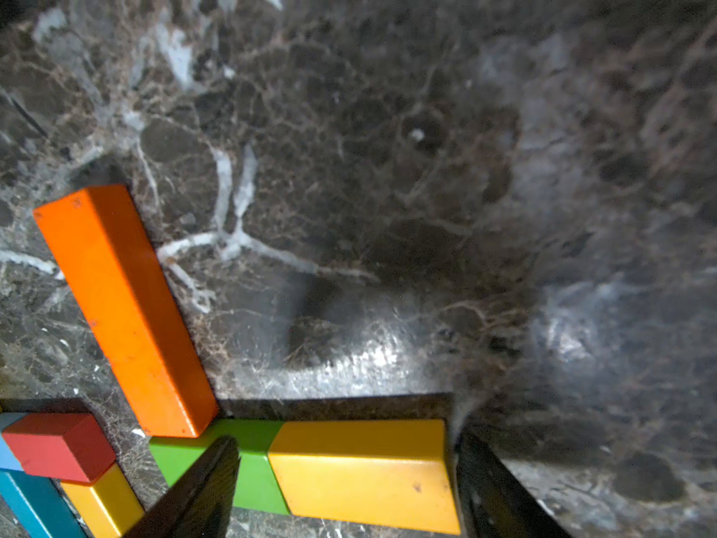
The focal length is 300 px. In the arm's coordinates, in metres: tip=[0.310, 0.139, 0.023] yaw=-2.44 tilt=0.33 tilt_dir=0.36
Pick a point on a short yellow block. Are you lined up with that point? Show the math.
Short yellow block: pixel (105, 501)
Spot straight below the gripper: (347, 443)
Error right in the image ≈ -0.135 m
Error up in the image ≈ -0.084 m
Image right, in the arm's axes = (cos(yaw), sin(yaw)) = (cos(-2.44), sin(-2.44)) = (-0.764, -0.645)
Image up, in the arm's axes = (-sin(yaw), cos(yaw)) = (0.645, -0.764)
Move = error right × image right + error up × image up = -0.135 × (-0.764, -0.645) + (-0.084) × (0.645, -0.764) = (0.049, 0.151) m
Goal = tip + move = (0.310, 0.139) + (0.049, 0.151) = (0.359, 0.290) m
Length of the move = √(0.049² + 0.151²) = 0.159 m
Lined up (within 0.02 m)? 0.159 ≥ 0.02, so no
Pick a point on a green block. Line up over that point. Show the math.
Green block: pixel (257, 492)
Spot straight below the gripper: (347, 443)
Error right in the image ≈ -0.034 m
Error up in the image ≈ -0.031 m
Image right, in the arm's axes = (cos(yaw), sin(yaw)) = (cos(-2.44), sin(-2.44)) = (-0.764, -0.645)
Image up, in the arm's axes = (-sin(yaw), cos(yaw)) = (0.645, -0.764)
Move = error right × image right + error up × image up = -0.034 × (-0.764, -0.645) + (-0.031) × (0.645, -0.764) = (0.006, 0.046) m
Goal = tip + move = (0.310, 0.139) + (0.006, 0.046) = (0.316, 0.185) m
Length of the move = √(0.006² + 0.046²) = 0.046 m
Lined up already (within 0.02 m)? 0.046 ≥ 0.02, so no
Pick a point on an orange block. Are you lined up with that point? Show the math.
Orange block: pixel (90, 225)
Spot straight below the gripper: (347, 443)
Error right in the image ≈ -0.082 m
Error up in the image ≈ 0.060 m
Image right, in the arm's axes = (cos(yaw), sin(yaw)) = (cos(-2.44), sin(-2.44)) = (-0.764, -0.645)
Image up, in the arm's axes = (-sin(yaw), cos(yaw)) = (0.645, -0.764)
Move = error right × image right + error up × image up = -0.082 × (-0.764, -0.645) + 0.060 × (0.645, -0.764) = (0.101, 0.007) m
Goal = tip + move = (0.310, 0.139) + (0.101, 0.007) = (0.411, 0.146) m
Length of the move = √(0.101² + 0.007²) = 0.101 m
Lined up (within 0.02 m)? 0.101 ≥ 0.02, so no
